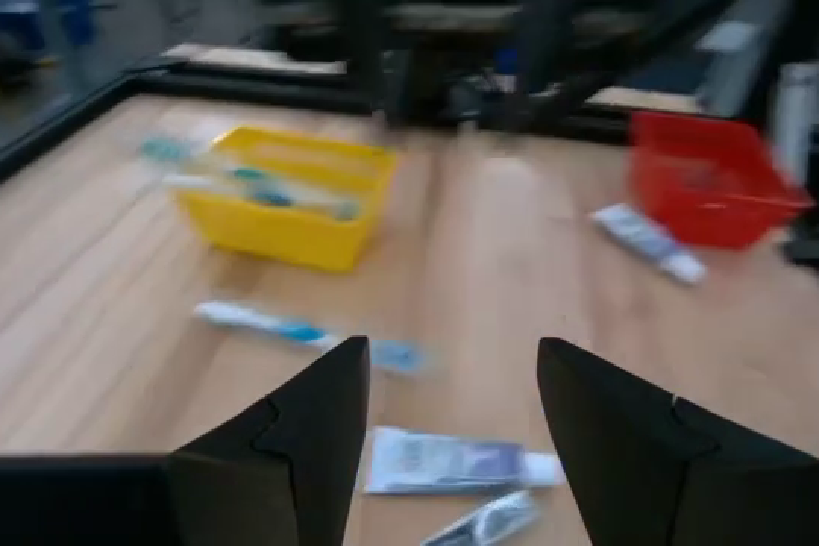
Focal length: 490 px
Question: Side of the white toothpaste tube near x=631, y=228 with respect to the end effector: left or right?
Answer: right

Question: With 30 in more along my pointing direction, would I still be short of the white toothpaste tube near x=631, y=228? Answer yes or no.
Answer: no

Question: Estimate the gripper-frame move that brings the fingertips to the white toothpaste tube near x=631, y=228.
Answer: 6.9 in right, 1.9 in down, 12.2 in forward

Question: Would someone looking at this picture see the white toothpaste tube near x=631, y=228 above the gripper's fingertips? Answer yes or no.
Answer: yes

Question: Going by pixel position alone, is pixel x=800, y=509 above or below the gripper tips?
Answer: below

